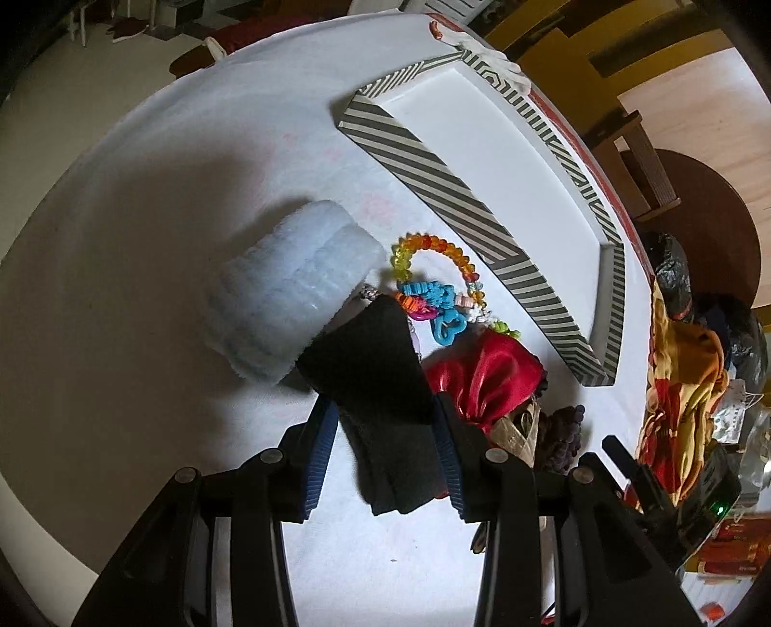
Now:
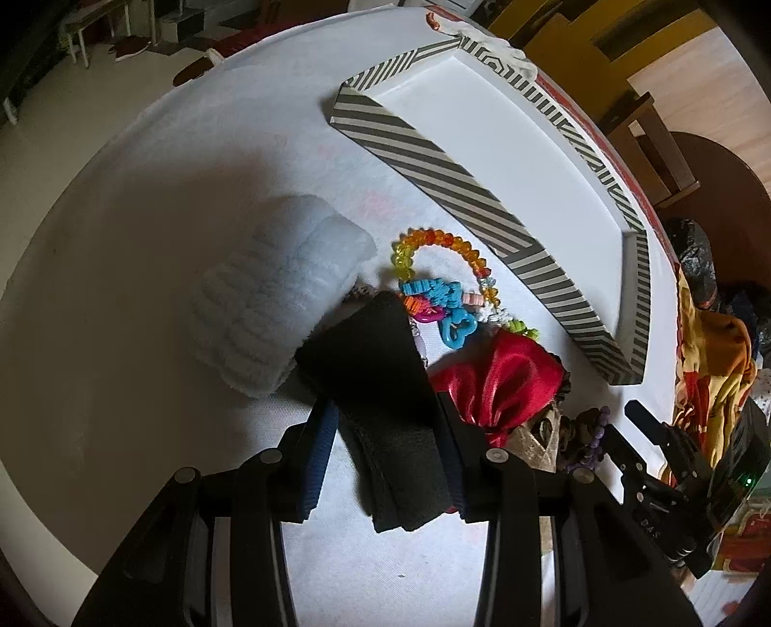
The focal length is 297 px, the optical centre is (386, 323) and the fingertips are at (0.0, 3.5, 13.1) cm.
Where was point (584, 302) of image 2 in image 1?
[563, 308]
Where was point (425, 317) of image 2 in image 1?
[420, 315]
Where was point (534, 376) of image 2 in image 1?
[516, 373]
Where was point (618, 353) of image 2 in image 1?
[592, 356]
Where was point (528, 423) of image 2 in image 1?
[510, 414]
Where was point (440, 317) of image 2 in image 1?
[432, 316]
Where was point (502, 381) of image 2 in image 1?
[487, 377]
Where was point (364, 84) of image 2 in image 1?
[374, 92]
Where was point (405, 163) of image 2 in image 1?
[405, 171]
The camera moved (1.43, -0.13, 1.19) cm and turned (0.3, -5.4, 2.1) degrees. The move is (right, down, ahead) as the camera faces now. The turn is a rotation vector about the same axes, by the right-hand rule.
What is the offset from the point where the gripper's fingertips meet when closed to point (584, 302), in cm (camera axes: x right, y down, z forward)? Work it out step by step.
Same point in image 1: (563, 308)
Lens distortion: too large to triangulate
Depth by eye ≈ 16.5 cm
Right of the camera ≈ 13.2 cm
Down from the camera ≈ -1.4 cm
Offset = (right, down, depth) − fingertips = (13.2, -1.4, 16.5) − (0.0, 3.5, 13.1) = (13.2, -4.9, 3.4) cm
Between the fingers? no
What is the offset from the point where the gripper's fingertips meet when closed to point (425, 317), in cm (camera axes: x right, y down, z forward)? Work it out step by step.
Same point in image 1: (420, 315)
Lens distortion: small
Corrected for the turn = (420, 315) rotated by (-0.3, 5.4, -2.1) degrees = (448, 315)
Shift in x = 448 − 425 = 23 px
Pixels from centre = 448 − 386 = 62 px
Depth = (focal length × move right − pixels from centre × move ahead) ÷ shift = (297 × 1.43 − 62 × 1.19) ÷ 23 = (424.71 − 73.78) ÷ 23 = 350.93 ÷ 23 = 15.3 cm
Right of the camera = (x − centre x) × depth ÷ focal length = (425 − 386) × 15.3 ÷ 297 = 2.0 cm
Down from the camera = (y − centre y) × depth ÷ focal length = (317 − 323) × 15.3 ÷ 297 = -0.3 cm
Offset = (right, down, depth) − fingertips = (2.0, -0.3, 15.3) − (0.0, 3.5, 13.1) = (2.0, -3.8, 2.2) cm
Between the fingers? no
